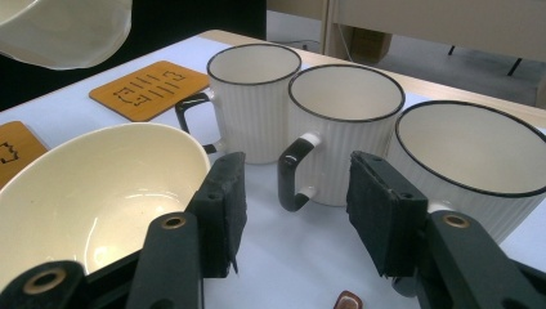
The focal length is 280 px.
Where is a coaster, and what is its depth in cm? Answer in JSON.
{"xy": [141, 94], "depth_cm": 40.6}
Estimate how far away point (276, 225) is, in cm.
23.6
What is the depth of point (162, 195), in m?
0.210
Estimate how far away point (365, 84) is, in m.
0.239
